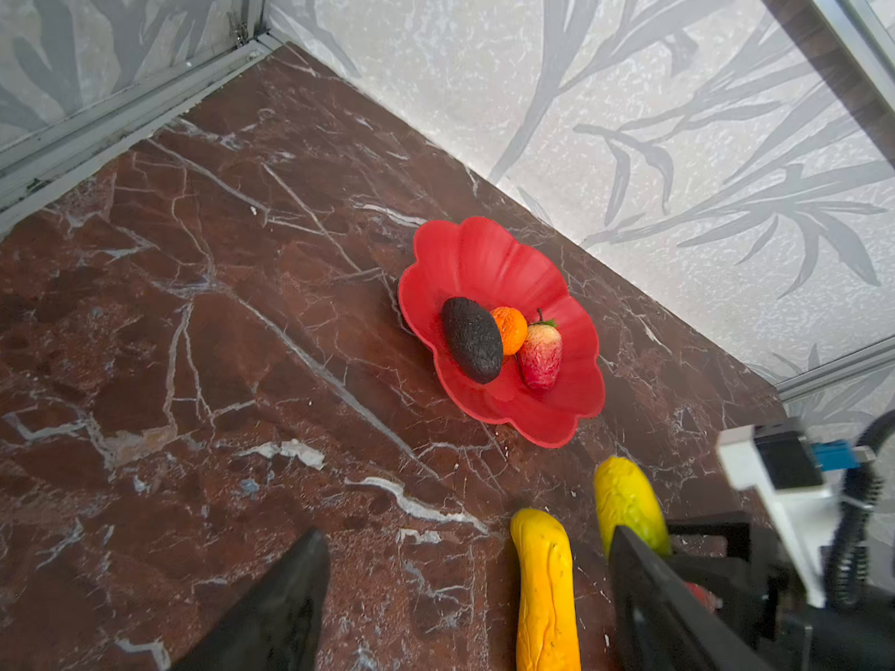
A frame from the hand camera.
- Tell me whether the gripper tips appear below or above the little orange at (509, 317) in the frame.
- below
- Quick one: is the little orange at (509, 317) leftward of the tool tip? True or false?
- false
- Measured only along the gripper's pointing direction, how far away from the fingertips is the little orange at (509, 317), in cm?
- about 30.2 cm
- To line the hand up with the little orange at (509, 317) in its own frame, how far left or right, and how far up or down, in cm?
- 4.8 cm to the right, 7.7 cm down
